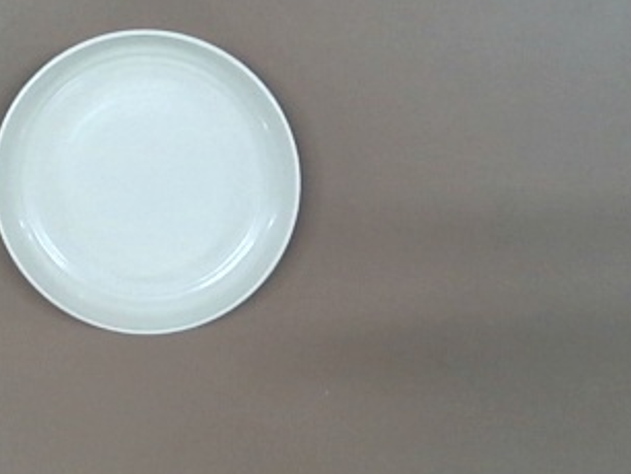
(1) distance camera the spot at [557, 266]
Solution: 58.8 centimetres
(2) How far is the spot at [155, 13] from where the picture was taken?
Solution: 50.2 centimetres
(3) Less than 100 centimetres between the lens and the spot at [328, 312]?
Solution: yep
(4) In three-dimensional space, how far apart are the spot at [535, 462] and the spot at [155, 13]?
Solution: 42.4 centimetres
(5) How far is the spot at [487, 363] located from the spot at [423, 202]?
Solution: 12.9 centimetres
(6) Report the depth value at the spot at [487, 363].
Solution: 59.6 centimetres
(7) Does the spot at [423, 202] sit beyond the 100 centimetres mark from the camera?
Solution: nope
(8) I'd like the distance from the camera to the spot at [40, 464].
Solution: 55.7 centimetres
